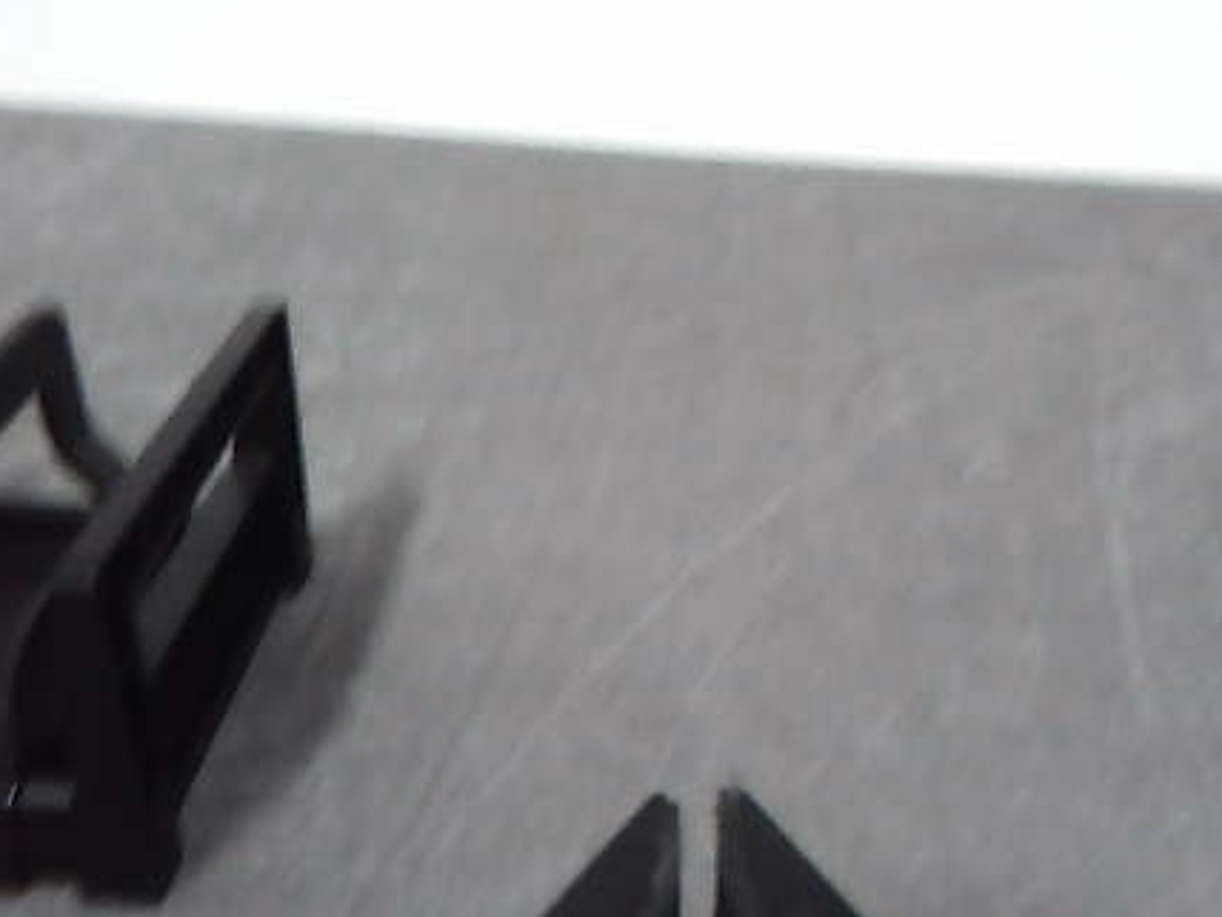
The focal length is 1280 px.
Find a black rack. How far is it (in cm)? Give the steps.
Location: (1, 675)
Opposite edges: (20, 883), (38, 312)
Size in pixels = sqrt((38 - 20)^2 + (883 - 312)^2) = 571 px
Real size ≈ 13.2 cm
Distance from the camera = focal length * real size / size in pixels = 1280 * 13.2 / 571 = 29.6 cm
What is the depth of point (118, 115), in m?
0.69
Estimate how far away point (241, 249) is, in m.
0.55
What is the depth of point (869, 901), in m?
0.27
